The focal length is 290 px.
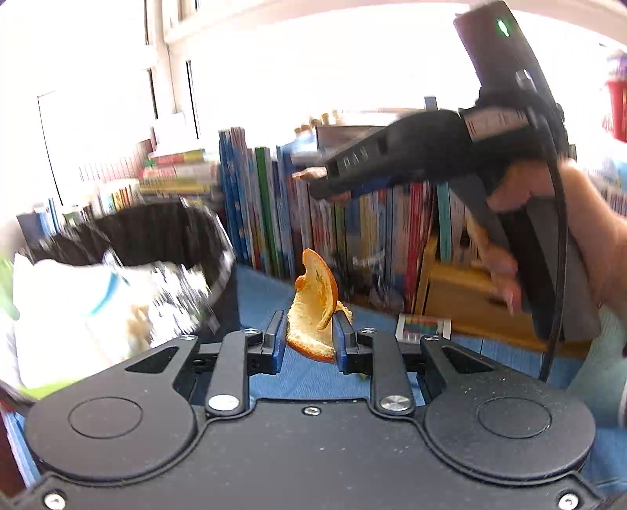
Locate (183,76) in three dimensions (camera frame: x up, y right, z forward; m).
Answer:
(0.508, -0.383, 0.703)

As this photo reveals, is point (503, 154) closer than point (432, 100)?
Yes

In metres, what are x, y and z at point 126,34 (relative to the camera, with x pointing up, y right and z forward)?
(0.627, -0.548, 0.557)

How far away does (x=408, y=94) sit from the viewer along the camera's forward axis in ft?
1.785

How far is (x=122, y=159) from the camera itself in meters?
0.671

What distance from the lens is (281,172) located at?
1.503ft

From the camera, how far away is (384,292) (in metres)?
0.437

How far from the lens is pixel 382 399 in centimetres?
6.1

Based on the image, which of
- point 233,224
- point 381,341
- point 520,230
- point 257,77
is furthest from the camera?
point 257,77

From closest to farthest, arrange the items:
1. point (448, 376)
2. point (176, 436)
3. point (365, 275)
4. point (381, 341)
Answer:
point (176, 436)
point (448, 376)
point (381, 341)
point (365, 275)

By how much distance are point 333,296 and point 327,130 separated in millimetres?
341

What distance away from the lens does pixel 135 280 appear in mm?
225

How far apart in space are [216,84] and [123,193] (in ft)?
1.477

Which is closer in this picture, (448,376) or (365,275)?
(448,376)

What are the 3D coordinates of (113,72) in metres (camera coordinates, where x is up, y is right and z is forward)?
(0.478, -0.545, 0.556)

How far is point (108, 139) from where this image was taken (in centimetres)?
63.3

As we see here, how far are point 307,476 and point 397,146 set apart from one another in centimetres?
13.3

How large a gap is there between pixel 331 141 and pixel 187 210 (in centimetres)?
24.2

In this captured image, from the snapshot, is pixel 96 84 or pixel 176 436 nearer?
pixel 176 436

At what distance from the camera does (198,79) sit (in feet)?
2.416

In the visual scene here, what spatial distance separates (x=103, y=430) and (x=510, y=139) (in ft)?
0.551

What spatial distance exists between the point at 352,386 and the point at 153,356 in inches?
12.48

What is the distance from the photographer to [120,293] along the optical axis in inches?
8.45
